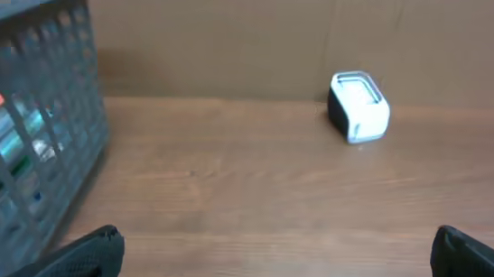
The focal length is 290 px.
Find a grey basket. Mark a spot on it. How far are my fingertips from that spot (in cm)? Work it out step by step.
Where the fingertips would meet: at (269, 241), depth ≈ 9.5 cm
Grey basket: at (45, 128), depth ≈ 29.8 cm
Forward = object depth - fingertip depth = 29.8 - 9.5 = 20.3 cm
Right of the fingertips ≈ -23.1 cm
Down from the fingertips ≈ -4.3 cm
Straight-line distance = sqrt(forward^2 + right^2 + down^2) = sqrt(20.3^2 + (-23.1)^2 + (-4.3)^2) = 31.1 cm
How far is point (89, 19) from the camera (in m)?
0.38
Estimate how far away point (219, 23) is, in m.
0.61
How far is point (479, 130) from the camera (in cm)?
64.8
